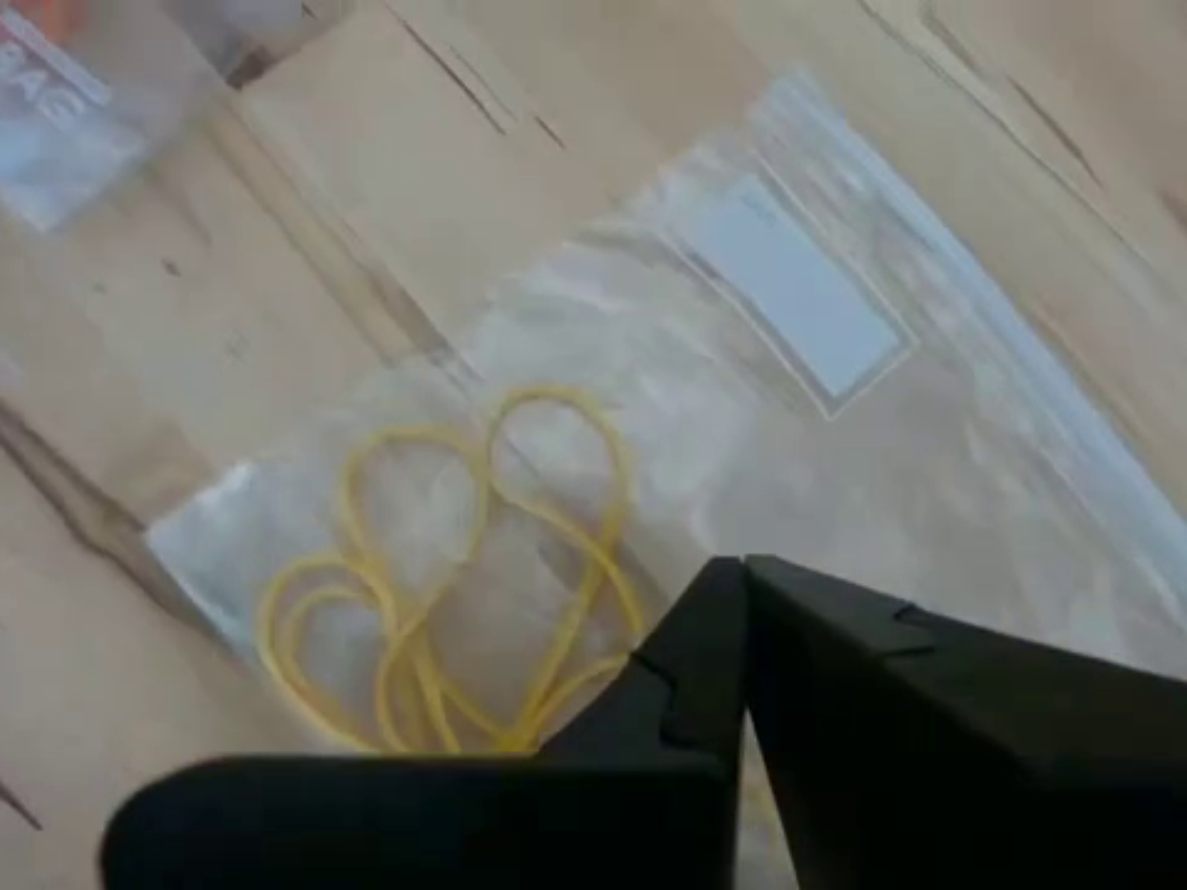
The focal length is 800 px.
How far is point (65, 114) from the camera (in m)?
0.144
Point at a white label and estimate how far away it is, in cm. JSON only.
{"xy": [748, 238], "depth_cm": 16.1}
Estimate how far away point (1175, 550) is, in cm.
16.6
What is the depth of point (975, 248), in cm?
16.9
